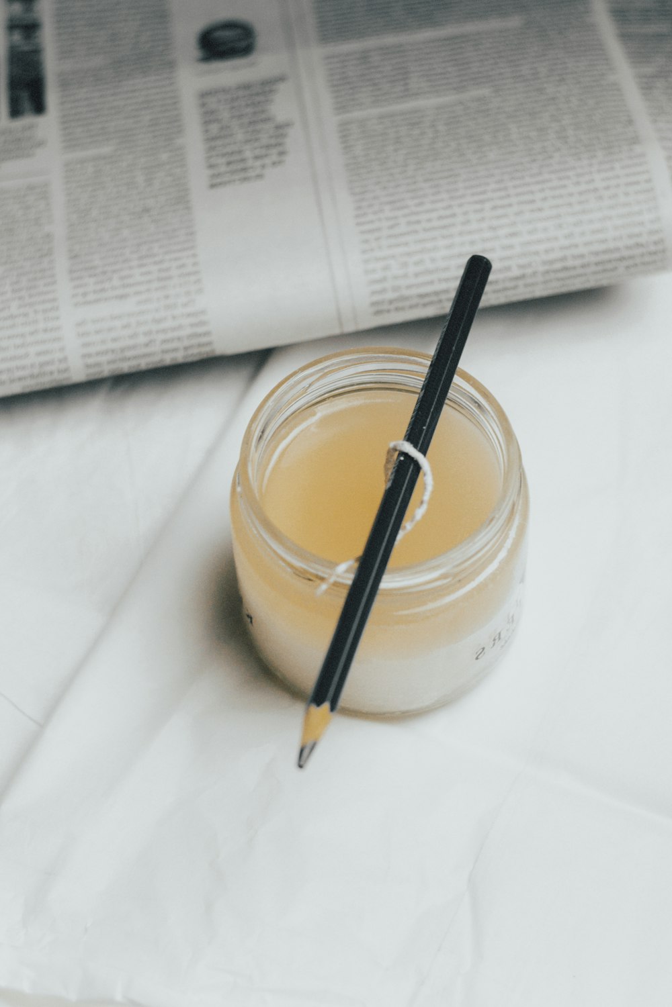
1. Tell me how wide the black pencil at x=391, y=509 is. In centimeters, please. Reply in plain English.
A grasp on the black pencil at x=391, y=509 requires a jaw opening of about 0.6 centimetres.
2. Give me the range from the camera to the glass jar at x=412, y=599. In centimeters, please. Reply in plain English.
The glass jar at x=412, y=599 lies at roughly 40.4 centimetres from the camera.
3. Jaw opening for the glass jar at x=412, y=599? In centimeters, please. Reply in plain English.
The width of the glass jar at x=412, y=599 is 8.6 centimetres.
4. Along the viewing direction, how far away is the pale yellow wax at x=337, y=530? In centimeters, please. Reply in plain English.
The pale yellow wax at x=337, y=530 sits 43.6 centimetres from the camera.
